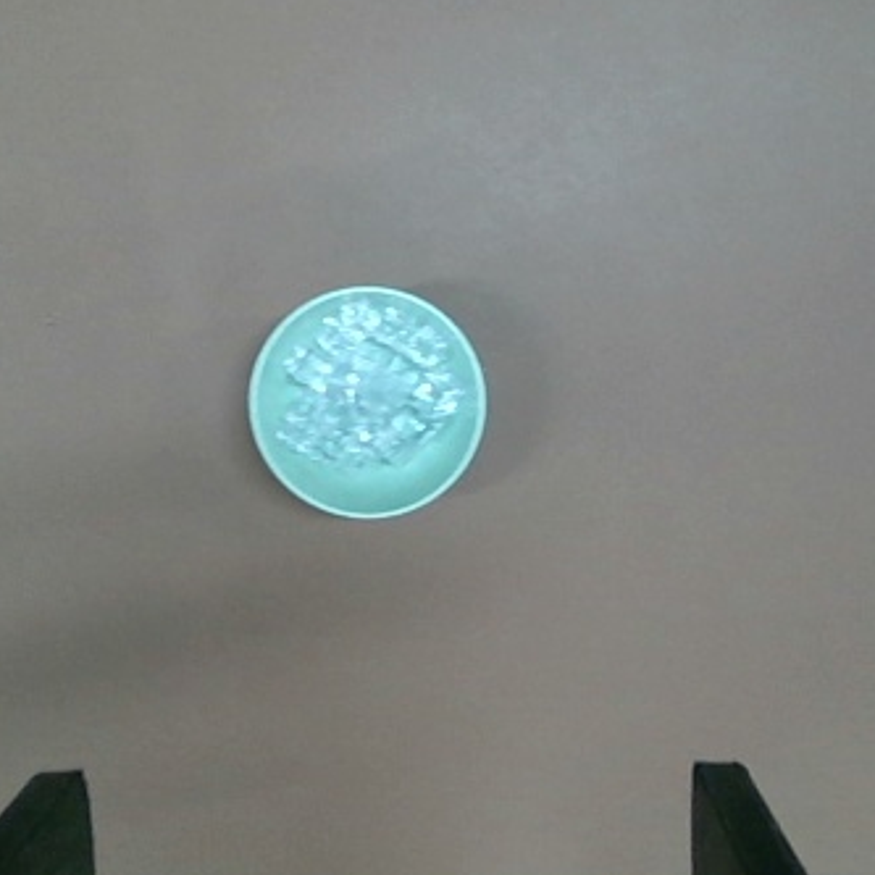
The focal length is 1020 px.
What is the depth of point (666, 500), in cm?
65.1
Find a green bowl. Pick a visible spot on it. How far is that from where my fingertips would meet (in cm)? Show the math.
Where the fingertips would meet: pixel (393, 784), depth ≈ 16.4 cm
Green bowl: pixel (377, 490), depth ≈ 60.3 cm
Forward = object depth − fingertip depth = 60.3 − 16.4 = 43.9 cm
Right of the fingertips ≈ -3.9 cm
Down from the fingertips ≈ -1.5 cm
Straight-line distance = √(forward² + right² + down²) = √(43.9² + (-3.9)² + (-1.5)²) = 44.1 cm
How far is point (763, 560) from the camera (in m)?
0.66
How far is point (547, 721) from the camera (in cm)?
66.7
